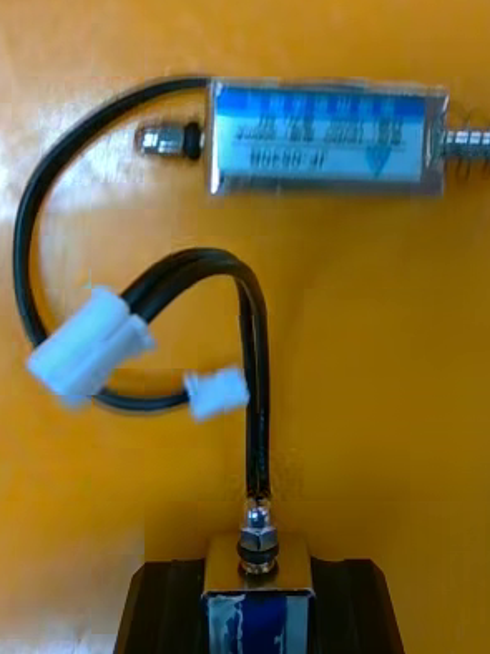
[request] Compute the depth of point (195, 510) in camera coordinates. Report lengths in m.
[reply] Roughly 0.107 meters
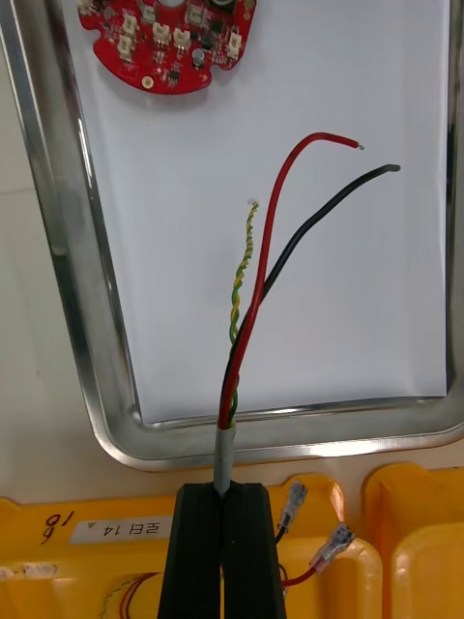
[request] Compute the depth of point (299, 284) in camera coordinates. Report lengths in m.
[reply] Roughly 0.247 meters
